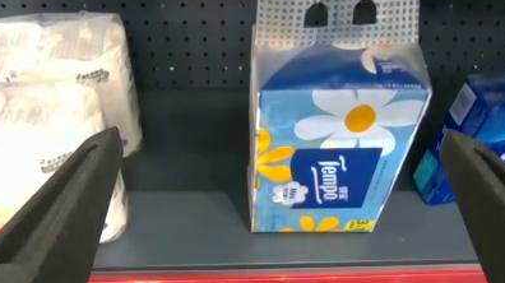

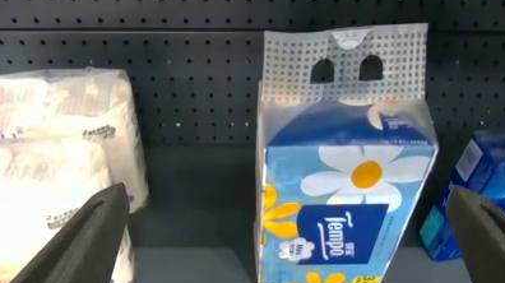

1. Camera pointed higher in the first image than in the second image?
no
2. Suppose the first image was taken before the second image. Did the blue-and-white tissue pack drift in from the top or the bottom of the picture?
the top
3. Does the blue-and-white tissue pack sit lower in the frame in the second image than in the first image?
yes
